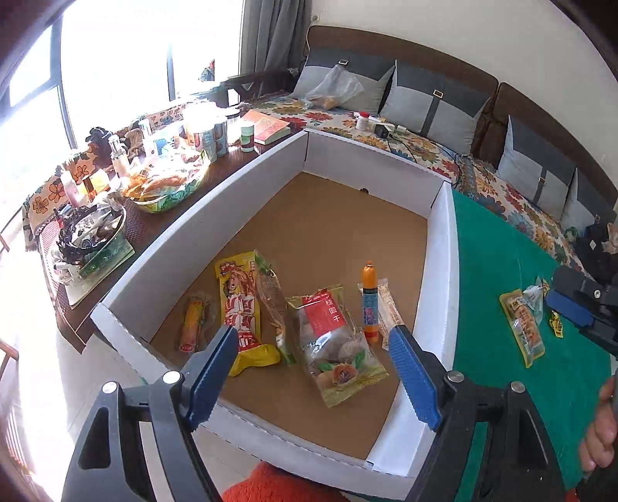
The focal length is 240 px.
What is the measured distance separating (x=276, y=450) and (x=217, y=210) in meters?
0.276

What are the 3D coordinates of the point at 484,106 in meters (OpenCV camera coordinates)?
(1.011, -0.930, 0.874)

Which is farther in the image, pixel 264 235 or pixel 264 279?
pixel 264 235

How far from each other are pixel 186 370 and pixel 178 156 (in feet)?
2.041

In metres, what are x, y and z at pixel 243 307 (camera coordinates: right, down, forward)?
(-0.077, 0.048, 0.258)

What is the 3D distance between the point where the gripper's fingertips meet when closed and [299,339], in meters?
0.121

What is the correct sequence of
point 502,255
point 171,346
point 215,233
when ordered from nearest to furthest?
point 171,346
point 215,233
point 502,255

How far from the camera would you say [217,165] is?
626 millimetres

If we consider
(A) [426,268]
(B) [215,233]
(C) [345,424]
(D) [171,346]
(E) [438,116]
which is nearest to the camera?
(C) [345,424]

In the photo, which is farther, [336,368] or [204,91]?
[204,91]

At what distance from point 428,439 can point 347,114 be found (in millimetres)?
1366

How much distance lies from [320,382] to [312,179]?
0.400 m

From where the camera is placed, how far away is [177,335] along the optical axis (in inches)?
9.81

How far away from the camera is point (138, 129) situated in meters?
0.674

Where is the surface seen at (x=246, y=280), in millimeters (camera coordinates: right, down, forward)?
(-79, 18, 276)

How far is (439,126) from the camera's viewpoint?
989 mm

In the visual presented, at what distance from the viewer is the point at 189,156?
1.704ft

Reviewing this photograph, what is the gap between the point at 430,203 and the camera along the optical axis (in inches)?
16.84

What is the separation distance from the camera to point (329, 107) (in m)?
1.108

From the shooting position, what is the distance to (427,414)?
6.2cm

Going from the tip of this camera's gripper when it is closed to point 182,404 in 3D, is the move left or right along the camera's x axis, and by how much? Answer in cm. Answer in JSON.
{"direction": "left", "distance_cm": 4.2}

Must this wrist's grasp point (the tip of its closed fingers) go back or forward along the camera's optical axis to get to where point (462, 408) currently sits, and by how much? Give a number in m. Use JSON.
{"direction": "back", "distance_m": 0.079}

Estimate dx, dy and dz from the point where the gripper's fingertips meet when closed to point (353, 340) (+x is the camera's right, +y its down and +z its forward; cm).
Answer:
(4.1, 3.9, 9.5)

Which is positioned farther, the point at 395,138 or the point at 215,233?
the point at 395,138

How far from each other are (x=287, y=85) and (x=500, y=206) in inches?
60.06

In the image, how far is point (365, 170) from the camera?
0.442 meters

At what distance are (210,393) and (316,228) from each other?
338 mm
